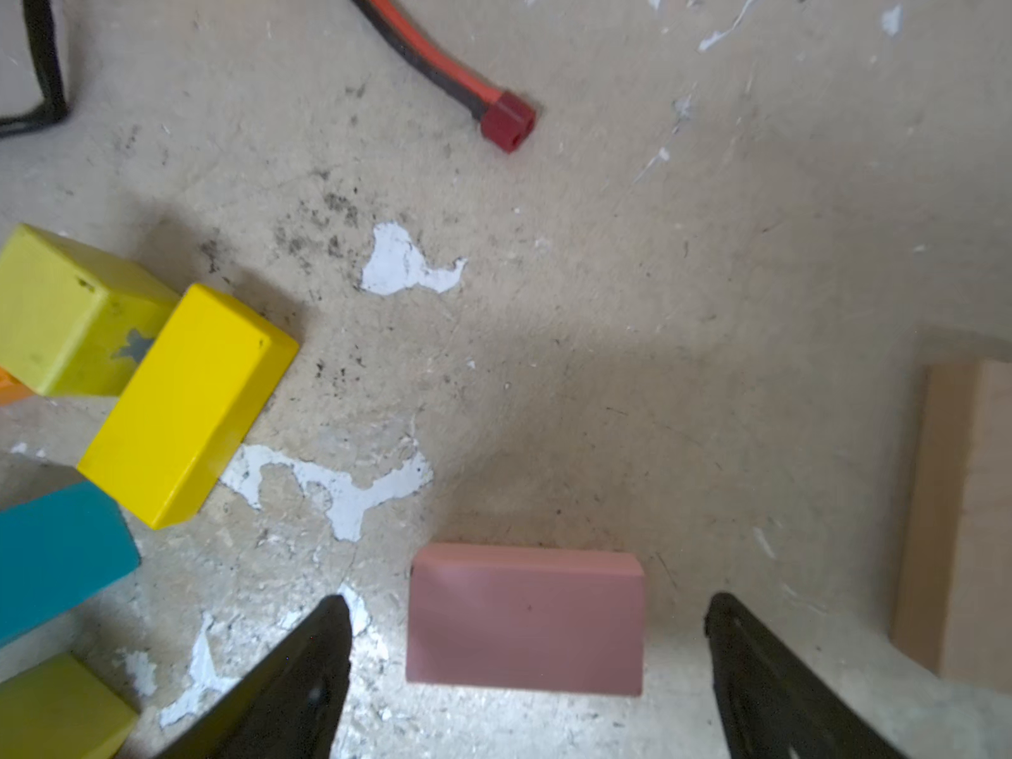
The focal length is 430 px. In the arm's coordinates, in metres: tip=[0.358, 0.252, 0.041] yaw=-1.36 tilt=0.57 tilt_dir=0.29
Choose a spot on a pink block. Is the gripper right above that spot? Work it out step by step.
Pink block: at (522, 618)
Going straight down, the gripper lands at: (525, 598)
Offset right in the image ~ 0.000 m
Offset up in the image ~ -0.004 m
Image right, in the arm's axes = (cos(yaw), sin(yaw)) = (cos(-1.36), sin(-1.36)) = (0.209, -0.978)
Image up, in the arm's axes = (-sin(yaw), cos(yaw)) = (0.978, 0.209)
Move = offset right * image right + offset up * image up = 0.000 * (0.209, -0.978) + (-0.004) * (0.978, 0.209) = (-0.004, -0.001) m
Target = tip + move = (0.358, 0.252) + (-0.004, -0.001) = (0.354, 0.251) m
Distance to move = sqrt((-0.004)**2 + (-0.001)**2) = 0.004 m
Lined up (within 0.02 m)? 0.004 < 0.02, so yes
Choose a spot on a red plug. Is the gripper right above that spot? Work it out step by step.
Red plug: at (510, 119)
Going straight down, the gripper lands at: (525, 598)
Offset right in the image ~ -0.003 m
Offset up in the image ~ 0.122 m
Image right, in the arm's axes = (cos(yaw), sin(yaw)) = (cos(-1.36), sin(-1.36)) = (0.209, -0.978)
Image up, in the arm's axes = (-sin(yaw), cos(yaw)) = (0.978, 0.209)
Move = offset right * image right + offset up * image up = -0.003 * (0.209, -0.978) + 0.122 * (0.978, 0.209) = (0.119, 0.028) m
Target = tip + move = (0.358, 0.252) + (0.119, 0.028) = (0.477, 0.280) m
Distance to move = sqrt(0.119**2 + 0.028**2) = 0.122 m
Lined up (within 0.02 m)? 0.122 >= 0.02, so no
